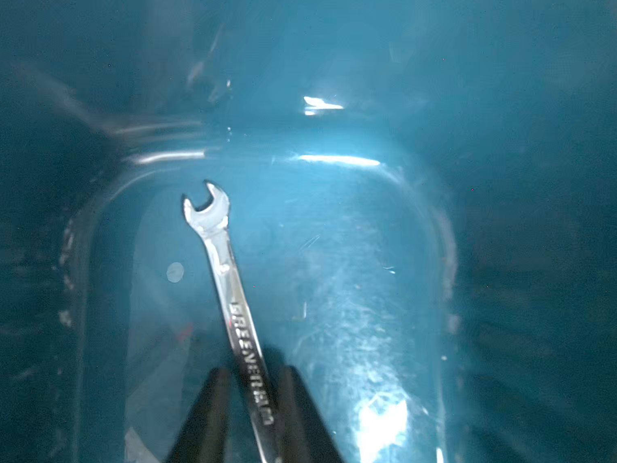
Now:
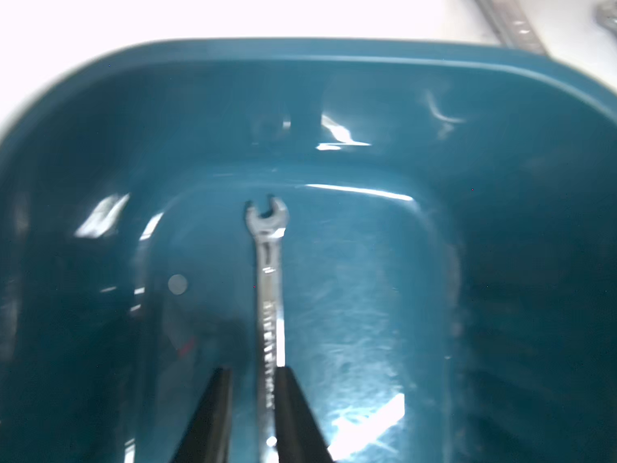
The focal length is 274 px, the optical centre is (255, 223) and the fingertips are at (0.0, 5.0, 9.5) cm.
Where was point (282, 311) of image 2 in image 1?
[248, 312]
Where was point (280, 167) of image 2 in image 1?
[235, 137]
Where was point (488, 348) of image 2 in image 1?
[492, 347]
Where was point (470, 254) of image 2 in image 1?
[468, 234]
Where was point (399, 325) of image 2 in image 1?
[383, 321]
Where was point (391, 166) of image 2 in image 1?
[367, 128]
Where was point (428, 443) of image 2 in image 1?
[422, 460]
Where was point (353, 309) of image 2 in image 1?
[328, 304]
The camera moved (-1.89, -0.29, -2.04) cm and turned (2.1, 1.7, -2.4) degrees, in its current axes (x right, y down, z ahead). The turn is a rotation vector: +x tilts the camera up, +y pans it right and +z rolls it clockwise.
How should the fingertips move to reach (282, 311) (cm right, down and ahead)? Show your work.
Match in image 1: (248, 312)
Lens distortion: small
With the camera's turn undone = (248, 312) rotated by (-2.1, -1.7, 2.4) degrees = (236, 323)
Disparity in x = 236 - 282 = -46 px
Pixels from centre = 236 - 255 = -19 px
Depth = (focal length * move right - pixels from centre * move ahead) / disparity = (274 * (-1.89) - (-19) * (-2.04)) / (-46) = (-517.86 - 38.76) / (-46) = -556.62 / (-46) = 12.1 cm
Right of the camera: about 1.2 cm
Down from the camera: about 3.7 cm
Offset = (right, down, depth) - fingertips = (1.2, 3.7, 12.1) - (0.0, 5.0, 9.5) = (1.2, -1.3, 2.6) cm
Is that point where the fingertips would close? no
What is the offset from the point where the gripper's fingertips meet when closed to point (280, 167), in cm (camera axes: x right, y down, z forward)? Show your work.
Match in image 1: (235, 137)
Lens distortion: small
With the camera's turn undone = (235, 137) rotated by (-2.1, -1.7, 2.4) degrees = (230, 147)
Disparity in x = 230 - 280 = -50 px
Pixels from centre = 230 - 255 = -25 px
Depth = (focal length * move right - pixels from centre * move ahead) / disparity = (274 * (-1.89) - (-25) * (-2.04)) / (-50) = (-517.86 - 51) / (-50) = -568.86 / (-50) = 11.4 cm
Right of the camera = (x - centre x) * depth / focal length = (280 - 255) * 11.4 / 274 = 1.0 cm
Down from the camera = (y - centre y) * depth / focal length = (167 - 223) * 11.4 / 274 = -2.3 cm
Offset = (right, down, depth) - fingertips = (1.0, -2.3, 11.4) - (0.0, 5.0, 9.5) = (1.0, -7.3, 1.9) cm
Is that point where the fingertips would close? no
